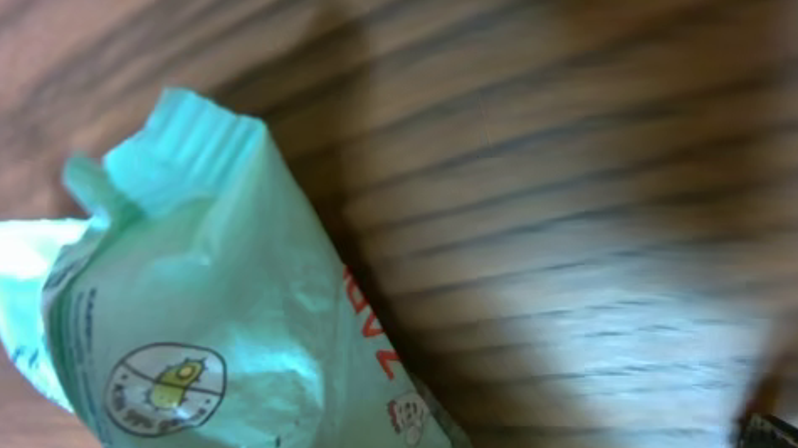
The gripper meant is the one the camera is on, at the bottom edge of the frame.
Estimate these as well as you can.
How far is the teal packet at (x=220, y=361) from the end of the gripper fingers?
1.8 inches
